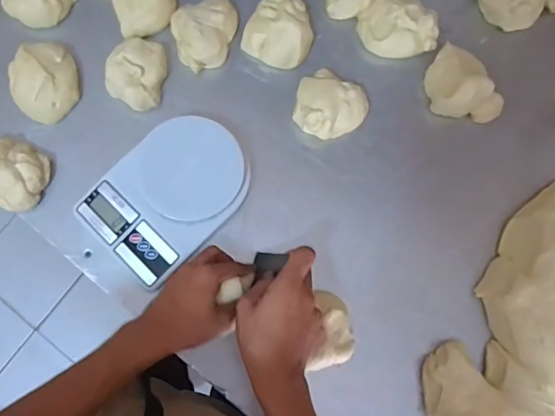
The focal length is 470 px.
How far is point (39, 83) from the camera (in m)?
0.61
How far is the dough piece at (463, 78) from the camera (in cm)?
64.0
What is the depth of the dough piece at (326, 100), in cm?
63.6
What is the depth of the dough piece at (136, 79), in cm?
63.9
